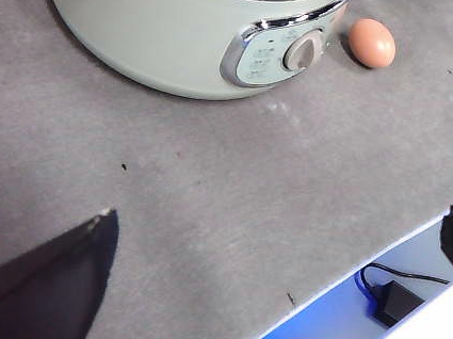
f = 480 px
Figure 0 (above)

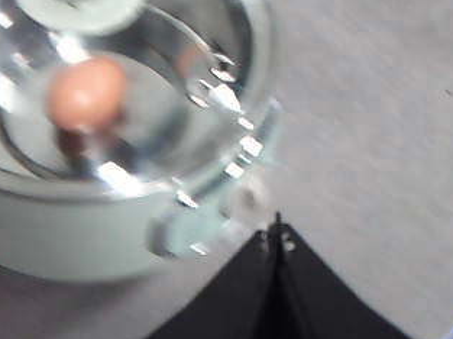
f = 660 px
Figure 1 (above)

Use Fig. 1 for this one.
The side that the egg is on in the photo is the left.
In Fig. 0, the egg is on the right.
